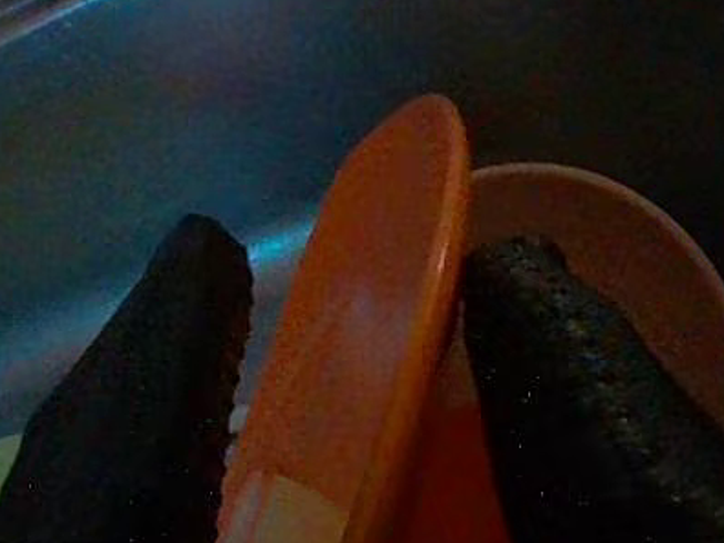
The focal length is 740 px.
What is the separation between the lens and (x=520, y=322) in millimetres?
82

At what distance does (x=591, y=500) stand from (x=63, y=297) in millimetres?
377

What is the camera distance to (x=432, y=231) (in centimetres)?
10.3

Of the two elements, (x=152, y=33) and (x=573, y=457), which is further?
(x=152, y=33)

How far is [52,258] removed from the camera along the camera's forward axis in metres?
0.380

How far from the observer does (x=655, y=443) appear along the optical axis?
0.064 meters

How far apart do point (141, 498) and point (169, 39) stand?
0.300 meters

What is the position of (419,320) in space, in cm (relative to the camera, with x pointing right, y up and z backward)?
(0.7, -0.6, -9.3)

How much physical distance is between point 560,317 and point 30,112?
12.67 inches

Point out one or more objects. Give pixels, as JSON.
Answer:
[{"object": "pale bowl", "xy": [644, 278]}]

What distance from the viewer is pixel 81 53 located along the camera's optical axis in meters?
0.322

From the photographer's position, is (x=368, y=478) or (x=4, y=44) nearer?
(x=368, y=478)

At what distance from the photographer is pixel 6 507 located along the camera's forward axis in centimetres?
6.3

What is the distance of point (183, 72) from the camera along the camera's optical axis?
0.333 metres

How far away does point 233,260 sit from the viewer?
0.094 metres

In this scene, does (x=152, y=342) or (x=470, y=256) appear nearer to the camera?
(x=152, y=342)

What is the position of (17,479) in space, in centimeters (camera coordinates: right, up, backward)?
(-3.1, -1.9, -6.5)
